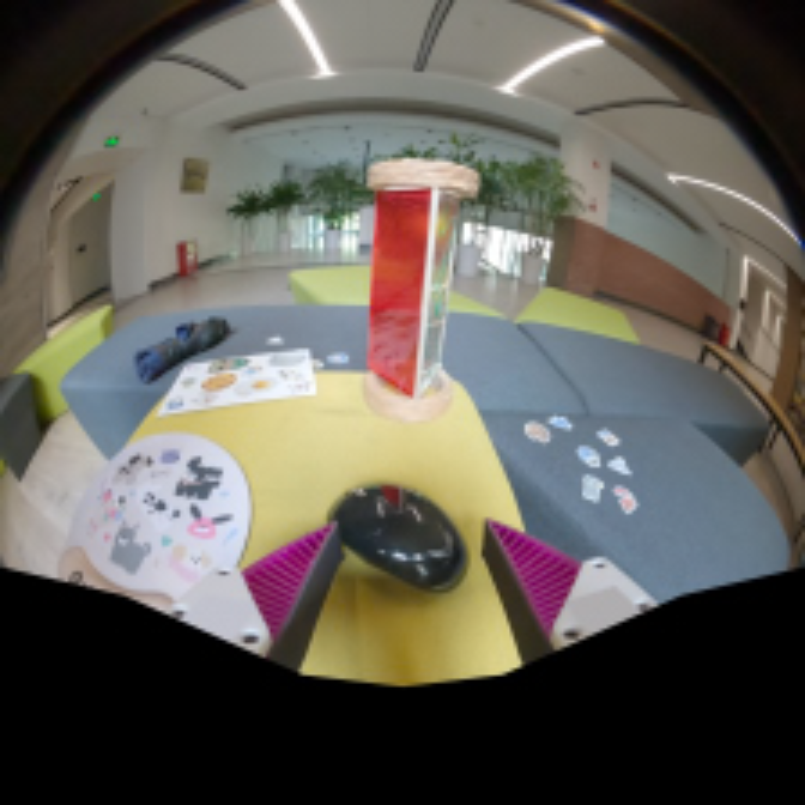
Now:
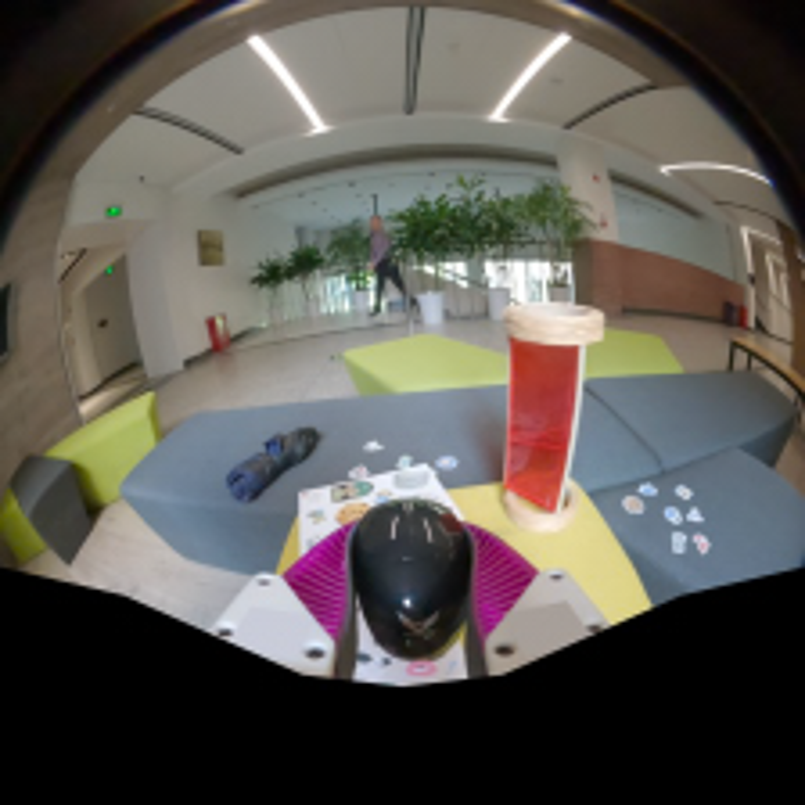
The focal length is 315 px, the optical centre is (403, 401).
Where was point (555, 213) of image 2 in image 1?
[544, 186]
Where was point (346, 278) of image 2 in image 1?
[323, 218]
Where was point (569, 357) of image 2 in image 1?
[423, 203]
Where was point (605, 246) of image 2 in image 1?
[589, 227]
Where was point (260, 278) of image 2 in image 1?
[237, 208]
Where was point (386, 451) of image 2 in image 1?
[285, 345]
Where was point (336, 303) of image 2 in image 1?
[308, 240]
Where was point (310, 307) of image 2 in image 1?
[282, 241]
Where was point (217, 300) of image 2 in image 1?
[191, 226]
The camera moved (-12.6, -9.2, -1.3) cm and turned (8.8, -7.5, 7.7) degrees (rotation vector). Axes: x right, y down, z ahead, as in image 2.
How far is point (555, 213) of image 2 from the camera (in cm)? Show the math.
In image 1: (544, 186)
Lens distortion: too large to triangulate
Depth ≈ 324.9 cm
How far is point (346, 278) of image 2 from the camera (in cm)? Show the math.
In image 1: (323, 218)
Lens distortion: too large to triangulate
Depth ≈ 586.7 cm
